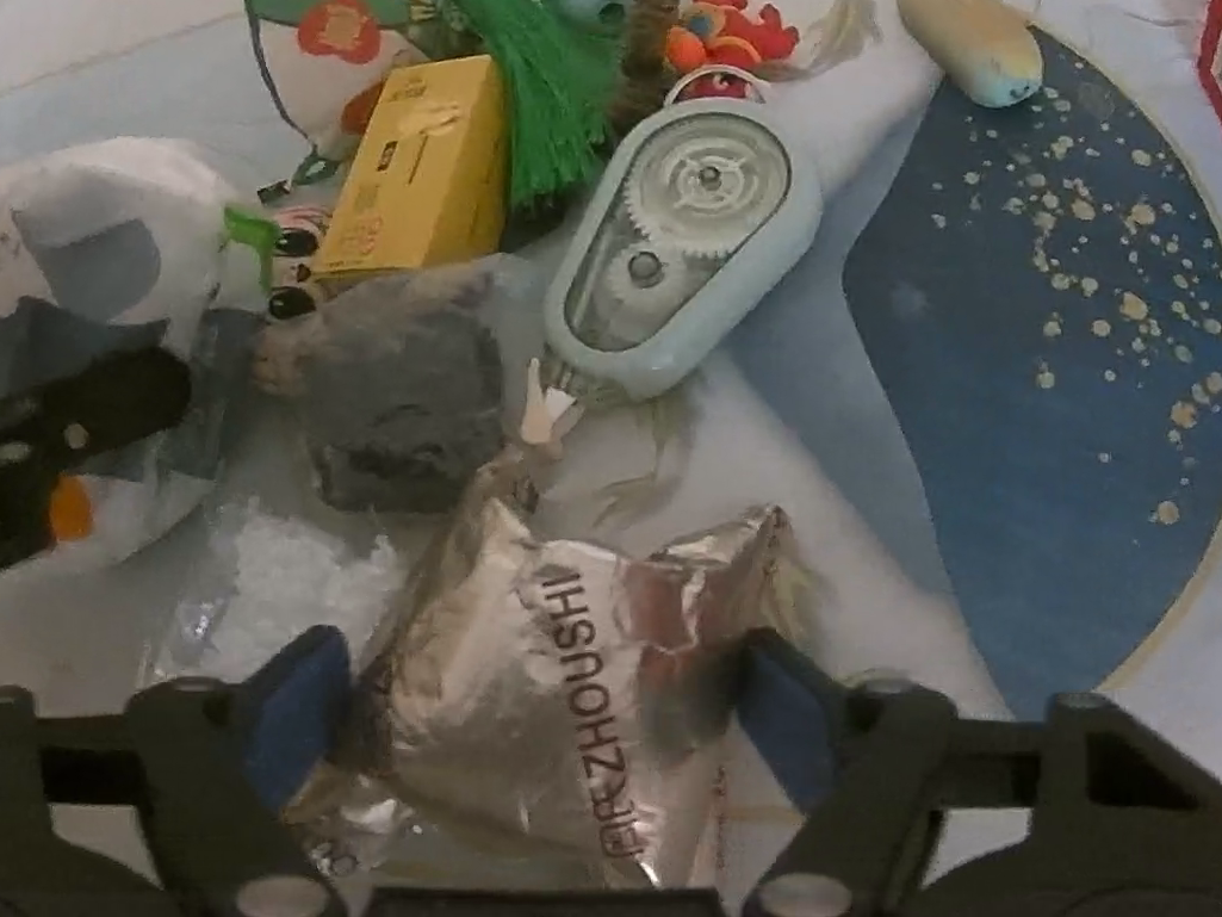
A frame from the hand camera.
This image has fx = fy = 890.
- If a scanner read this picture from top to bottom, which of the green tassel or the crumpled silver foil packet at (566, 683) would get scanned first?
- The green tassel.
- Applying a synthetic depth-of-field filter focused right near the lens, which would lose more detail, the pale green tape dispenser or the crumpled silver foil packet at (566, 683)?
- The pale green tape dispenser.
